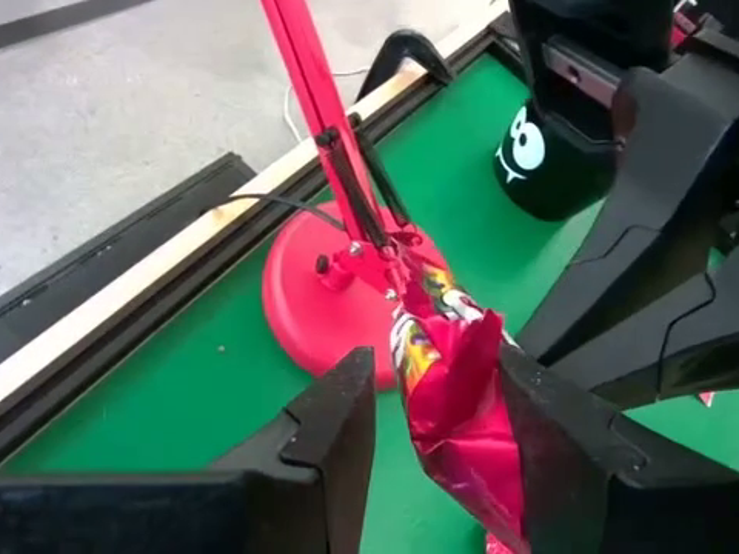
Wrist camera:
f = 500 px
Seen from the camera, the spot at column 716, row 139 lies at a depth of 95 mm.
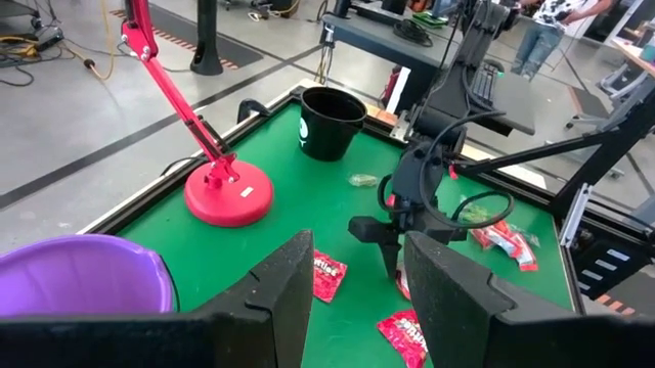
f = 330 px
Seen from the camera, the spot at column 184, row 267 lies at a depth of 469 mm.
